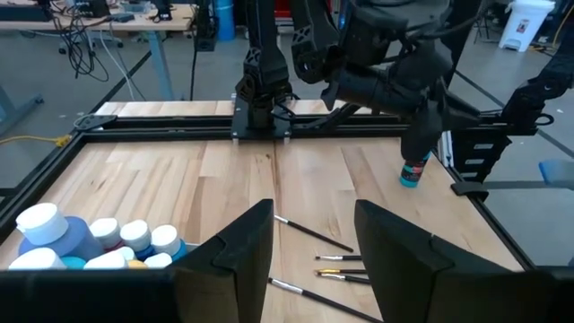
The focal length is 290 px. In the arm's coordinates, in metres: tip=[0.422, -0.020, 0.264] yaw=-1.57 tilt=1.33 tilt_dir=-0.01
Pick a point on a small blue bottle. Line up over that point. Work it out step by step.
Small blue bottle: at (413, 171)
Going straight down, the gripper lands: below the picture
Error right in the picture ~ 0.209 m
Error up in the picture ~ 0.328 m
Picture right, in the arm's axes = (cos(yaw), sin(yaw)) = (cos(-1.57), sin(-1.57)) = (0.001, -1.000)
Picture up, in the arm's axes = (-sin(yaw), cos(yaw)) = (1.000, 0.001)
Move = error right * picture right + error up * picture up = 0.209 * (0.001, -1.000) + 0.328 * (1.000, 0.001) = (0.328, -0.209) m
New position = tip + move = (0.422, -0.020) + (0.328, -0.209) = (0.750, -0.229) m
Distance to move = sqrt(0.328**2 + (-0.209)**2) = 0.389 m
Already lined up (within 0.02 m)? 0.389 >= 0.02, so no
